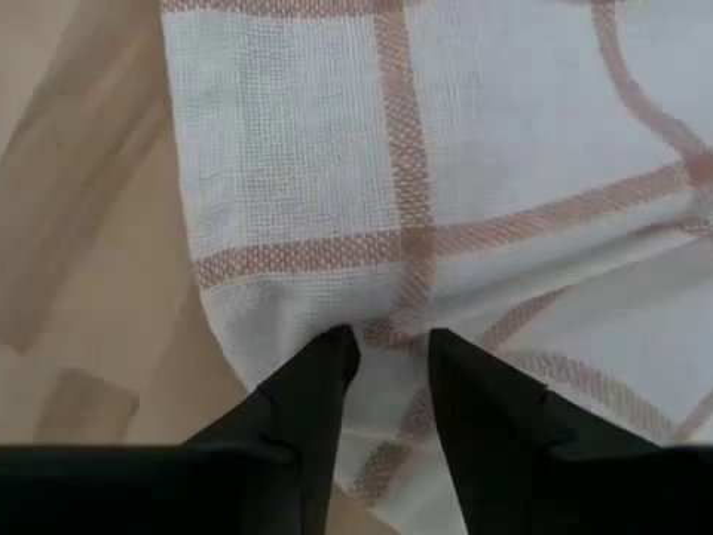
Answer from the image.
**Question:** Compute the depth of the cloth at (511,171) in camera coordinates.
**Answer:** 11.1cm.

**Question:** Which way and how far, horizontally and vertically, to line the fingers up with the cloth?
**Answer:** Right: 2.8cm, up: 3.9cm.

